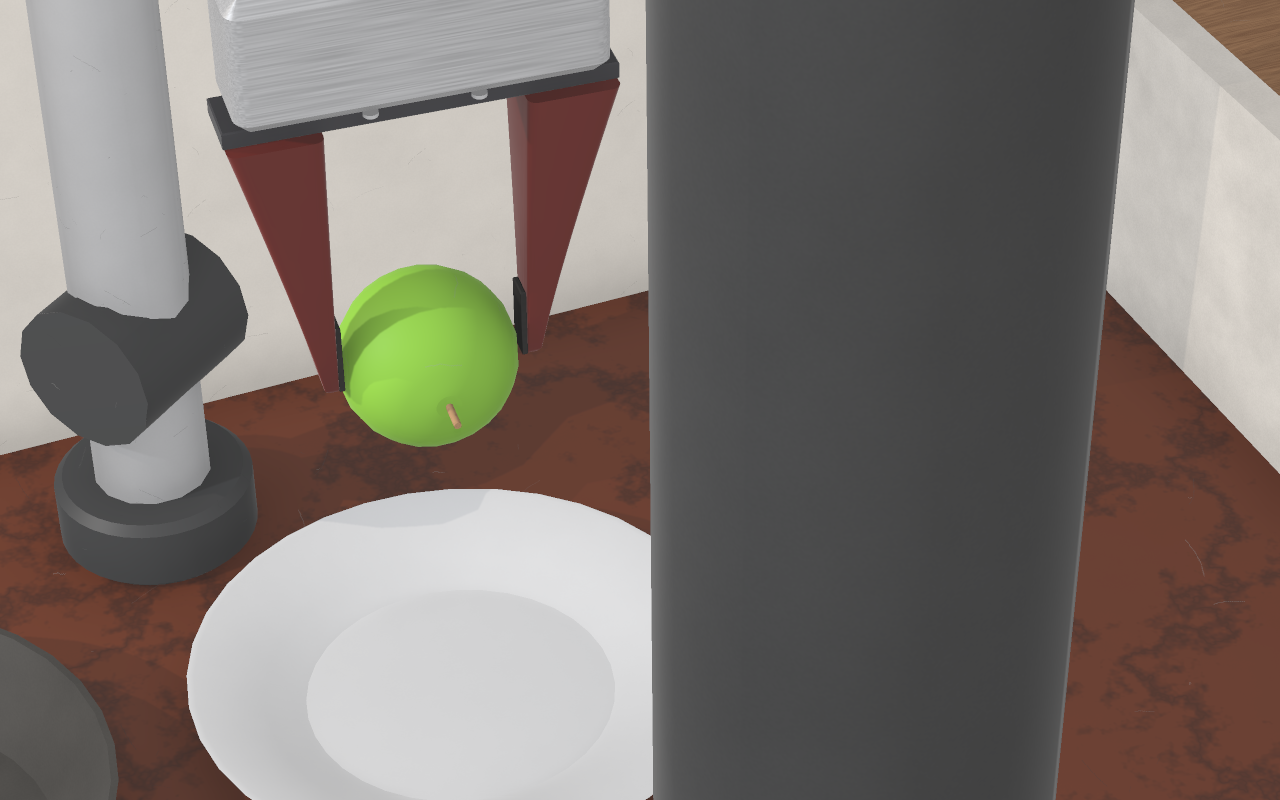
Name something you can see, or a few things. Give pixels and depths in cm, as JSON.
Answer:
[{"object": "plate", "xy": [435, 655], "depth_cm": 134.0}]

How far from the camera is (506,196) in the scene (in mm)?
1492

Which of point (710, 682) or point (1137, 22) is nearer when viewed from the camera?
point (710, 682)

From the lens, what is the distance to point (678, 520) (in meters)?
0.53

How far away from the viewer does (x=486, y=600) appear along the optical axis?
136.8 cm

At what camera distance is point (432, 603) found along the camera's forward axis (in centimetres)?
136.7

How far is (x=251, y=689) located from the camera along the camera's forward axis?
131.1 centimetres

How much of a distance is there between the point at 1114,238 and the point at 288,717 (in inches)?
19.64

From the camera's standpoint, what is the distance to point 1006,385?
498 mm

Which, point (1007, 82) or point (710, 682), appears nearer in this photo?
point (1007, 82)

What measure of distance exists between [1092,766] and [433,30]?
52.4 centimetres

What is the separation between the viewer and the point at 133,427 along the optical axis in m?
1.32

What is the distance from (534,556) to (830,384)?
895 millimetres

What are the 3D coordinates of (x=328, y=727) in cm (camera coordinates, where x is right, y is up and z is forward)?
(-13.2, -13.9, 130.4)

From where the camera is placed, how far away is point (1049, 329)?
0.50 metres

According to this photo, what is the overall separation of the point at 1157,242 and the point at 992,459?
1.01 meters

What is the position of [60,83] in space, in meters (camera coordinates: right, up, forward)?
(-0.234, 0.128, 1.244)

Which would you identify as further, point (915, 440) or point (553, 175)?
point (553, 175)
